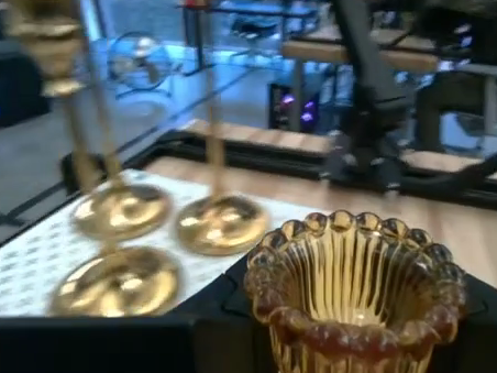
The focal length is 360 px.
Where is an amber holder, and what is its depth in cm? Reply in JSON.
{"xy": [355, 289], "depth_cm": 10.1}
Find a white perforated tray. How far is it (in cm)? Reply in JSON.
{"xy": [3, 287], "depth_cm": 21.5}
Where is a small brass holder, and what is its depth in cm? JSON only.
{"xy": [125, 284], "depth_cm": 20.7}
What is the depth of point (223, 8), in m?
3.72
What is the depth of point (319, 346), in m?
0.07
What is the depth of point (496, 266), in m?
0.46
